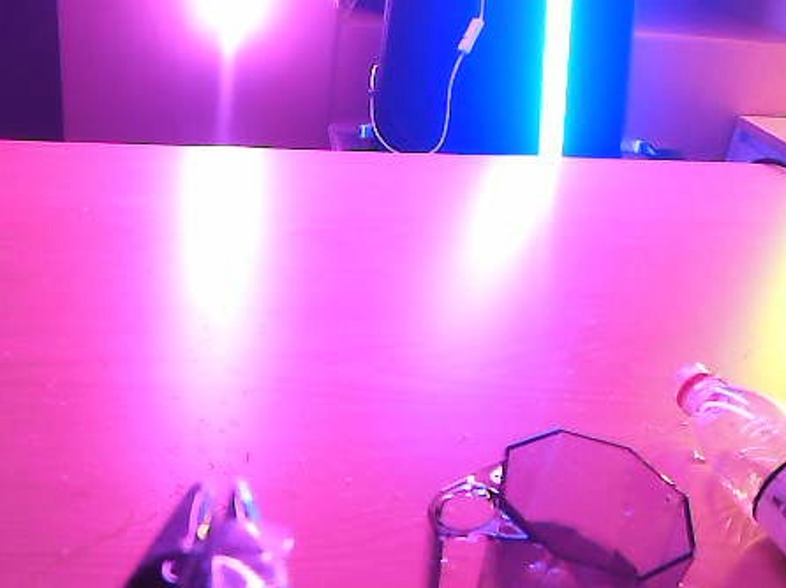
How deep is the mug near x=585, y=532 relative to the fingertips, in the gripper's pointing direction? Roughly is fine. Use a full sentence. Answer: In the pointing direction, the distance still to close between the jaws and the mug near x=585, y=532 is 0.16 metres.
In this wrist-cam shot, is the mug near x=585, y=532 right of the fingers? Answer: Yes.
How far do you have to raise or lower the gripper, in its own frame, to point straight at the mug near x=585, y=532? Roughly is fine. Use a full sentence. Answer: The gripper's vertical error to the mug near x=585, y=532, expressed in its own frame, is 0.20 metres down.
